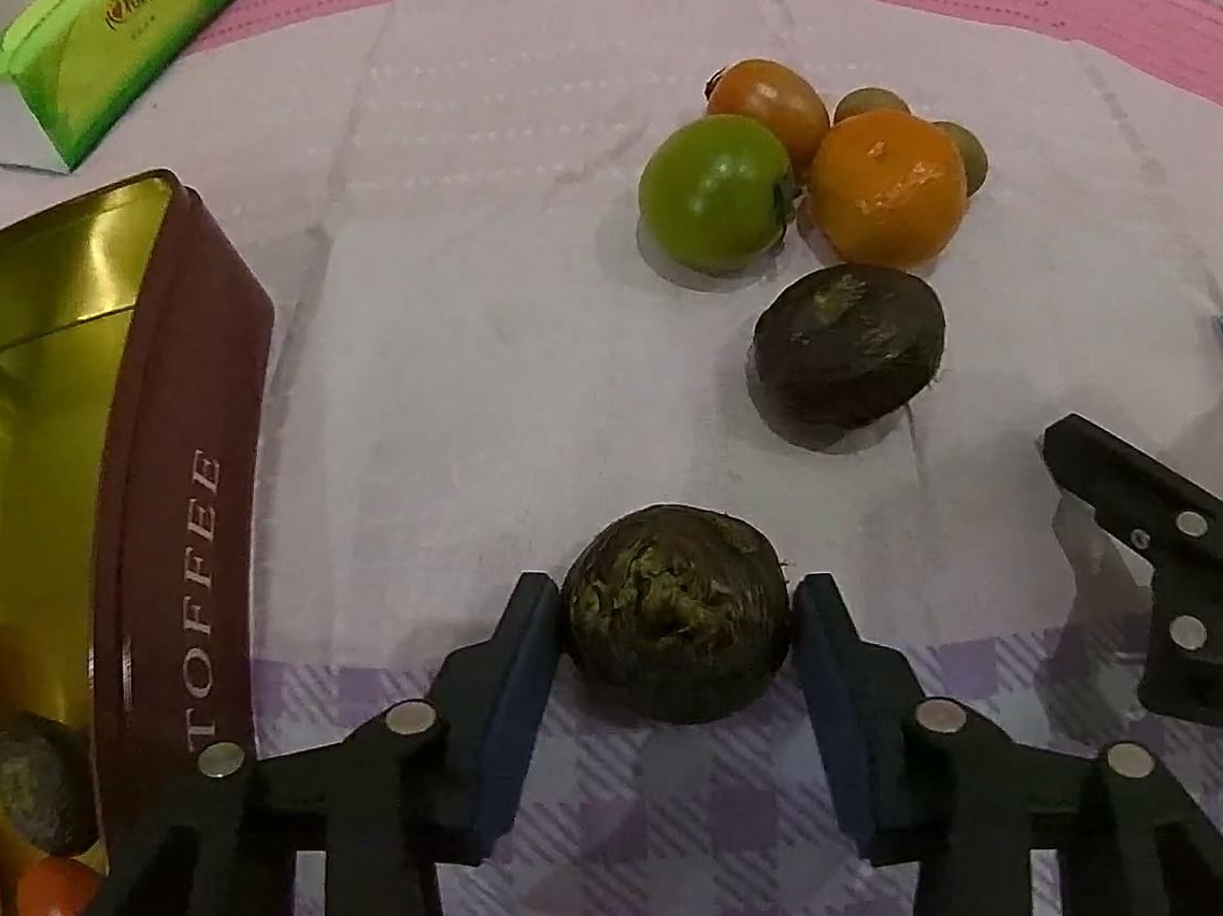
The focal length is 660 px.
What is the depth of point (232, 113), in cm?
18.2
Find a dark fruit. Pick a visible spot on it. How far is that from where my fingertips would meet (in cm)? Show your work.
Where the fingertips would meet: pixel (679, 593), depth ≈ 13.1 cm
Dark fruit: pixel (674, 600), depth ≈ 10.2 cm
Forward = object depth - fingertip depth = 10.2 - 13.1 = -2.9 cm
Right of the fingertips ≈ -0.1 cm
Down from the fingertips ≈ -0.7 cm
Total distance = √(forward² + right² + down²) = √((-2.9)² + (-0.1)² + (-0.7)²) = 3.0 cm
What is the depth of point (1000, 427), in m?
0.146
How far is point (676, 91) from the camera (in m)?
0.187
